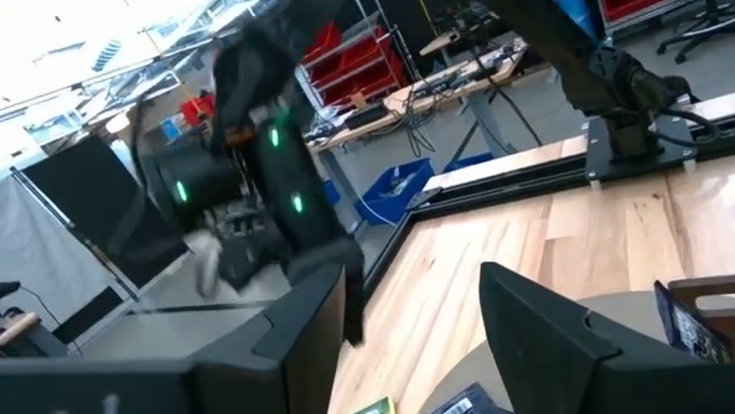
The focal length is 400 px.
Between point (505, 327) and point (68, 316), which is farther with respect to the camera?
point (68, 316)

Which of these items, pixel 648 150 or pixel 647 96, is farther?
pixel 648 150

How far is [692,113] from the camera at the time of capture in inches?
20.60

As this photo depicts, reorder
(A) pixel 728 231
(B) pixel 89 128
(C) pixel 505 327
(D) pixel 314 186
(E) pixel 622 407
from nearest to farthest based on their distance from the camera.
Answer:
(E) pixel 622 407 → (C) pixel 505 327 → (D) pixel 314 186 → (A) pixel 728 231 → (B) pixel 89 128

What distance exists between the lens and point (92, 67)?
4.557 meters

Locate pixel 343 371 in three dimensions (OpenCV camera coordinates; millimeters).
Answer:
(-29, 203, 492)

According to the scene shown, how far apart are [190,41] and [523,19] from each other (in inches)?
213.41

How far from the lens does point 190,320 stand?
126.86 inches

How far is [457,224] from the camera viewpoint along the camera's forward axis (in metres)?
0.661

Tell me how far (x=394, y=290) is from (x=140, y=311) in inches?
167.24

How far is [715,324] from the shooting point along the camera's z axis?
28.1 cm

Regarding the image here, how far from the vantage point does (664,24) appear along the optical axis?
327.6 centimetres

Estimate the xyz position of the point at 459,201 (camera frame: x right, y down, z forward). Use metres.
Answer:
(0.161, -0.010, 0.702)

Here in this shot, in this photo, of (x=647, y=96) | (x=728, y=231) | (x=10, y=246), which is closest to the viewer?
(x=728, y=231)

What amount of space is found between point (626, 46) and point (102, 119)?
5.474 meters

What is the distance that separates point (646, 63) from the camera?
2.935 metres

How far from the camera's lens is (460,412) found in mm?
353

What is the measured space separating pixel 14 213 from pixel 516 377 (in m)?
4.811

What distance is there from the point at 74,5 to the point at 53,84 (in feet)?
2.849

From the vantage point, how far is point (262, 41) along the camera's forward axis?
12.69 inches

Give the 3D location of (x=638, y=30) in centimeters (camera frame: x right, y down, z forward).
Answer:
(234.0, -152.2, 338.7)

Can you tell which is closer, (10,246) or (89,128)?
(10,246)

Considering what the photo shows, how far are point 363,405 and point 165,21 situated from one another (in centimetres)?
553.9
